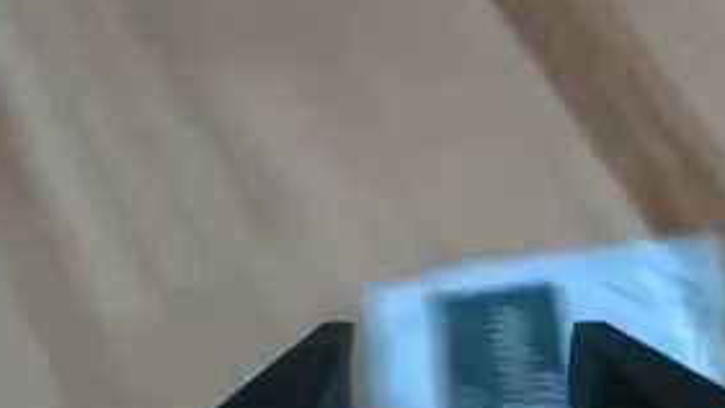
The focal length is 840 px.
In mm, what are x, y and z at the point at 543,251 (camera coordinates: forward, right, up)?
(135, 29, -8)

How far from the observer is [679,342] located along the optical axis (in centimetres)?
12.7

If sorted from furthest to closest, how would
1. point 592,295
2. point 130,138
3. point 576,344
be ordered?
point 130,138 → point 592,295 → point 576,344

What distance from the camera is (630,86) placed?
5.48 inches

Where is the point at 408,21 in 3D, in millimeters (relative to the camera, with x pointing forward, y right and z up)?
(150, 8, 32)

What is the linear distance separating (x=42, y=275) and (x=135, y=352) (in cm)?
2.3

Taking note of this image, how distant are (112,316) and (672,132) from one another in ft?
0.325

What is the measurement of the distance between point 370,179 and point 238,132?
0.026 metres

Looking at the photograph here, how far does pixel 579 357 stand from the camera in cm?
10.0

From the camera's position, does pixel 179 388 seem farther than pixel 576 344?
Yes

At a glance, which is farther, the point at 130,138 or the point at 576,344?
the point at 130,138

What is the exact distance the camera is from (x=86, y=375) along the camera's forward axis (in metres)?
0.143

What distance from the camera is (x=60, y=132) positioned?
0.157 metres

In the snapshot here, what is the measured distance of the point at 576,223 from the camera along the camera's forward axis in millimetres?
135

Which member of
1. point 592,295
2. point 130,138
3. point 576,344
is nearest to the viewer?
point 576,344

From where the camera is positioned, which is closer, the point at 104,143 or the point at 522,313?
the point at 522,313

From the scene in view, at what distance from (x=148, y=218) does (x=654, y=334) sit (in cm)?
8.7

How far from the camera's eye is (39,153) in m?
0.156

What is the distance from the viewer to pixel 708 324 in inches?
5.00

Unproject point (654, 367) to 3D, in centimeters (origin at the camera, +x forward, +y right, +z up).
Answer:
(8.8, 3.1, -1.7)

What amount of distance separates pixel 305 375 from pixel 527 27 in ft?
0.274

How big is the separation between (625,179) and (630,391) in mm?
59

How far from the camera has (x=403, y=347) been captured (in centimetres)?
13.5
